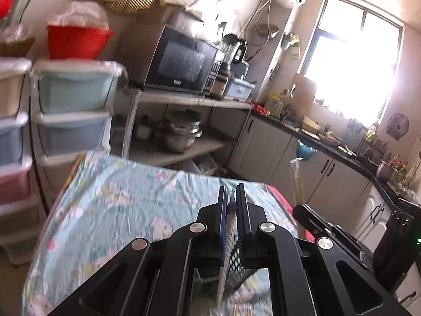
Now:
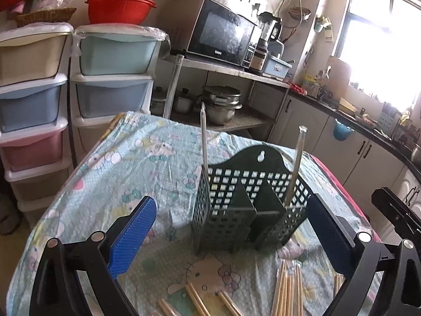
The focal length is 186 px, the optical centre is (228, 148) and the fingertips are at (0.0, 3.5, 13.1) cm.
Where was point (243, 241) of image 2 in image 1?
[197, 291]
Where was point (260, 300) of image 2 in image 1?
out of view
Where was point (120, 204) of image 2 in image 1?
[89, 262]
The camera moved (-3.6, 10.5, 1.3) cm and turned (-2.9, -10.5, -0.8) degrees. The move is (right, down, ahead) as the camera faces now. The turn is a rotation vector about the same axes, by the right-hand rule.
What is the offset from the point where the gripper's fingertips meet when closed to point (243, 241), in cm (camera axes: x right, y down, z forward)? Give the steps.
Same point in image 1: (197, 291)
Lens distortion: too large to triangulate
Estimated depth ≈ 26.7 cm
Right of the camera ≈ 2.4 cm
Down from the camera ≈ 14.7 cm
From the fingertips = (right, down, depth) - fingertips = (2.4, 14.7, 26.7) - (0.0, 3.5, 13.1) = (2.4, 11.2, 13.6) cm
Between the fingers? no
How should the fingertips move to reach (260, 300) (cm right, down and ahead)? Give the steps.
Same point in image 1: out of view, so can't triangulate
Estimated depth ≈ 19.8 cm
Right of the camera ≈ 4.7 cm
Down from the camera ≈ 21.8 cm
From the fingertips = (right, down, depth) - fingertips = (4.7, 21.8, 19.8) - (0.0, 3.5, 13.1) = (4.7, 18.3, 6.7) cm
Between the fingers? no
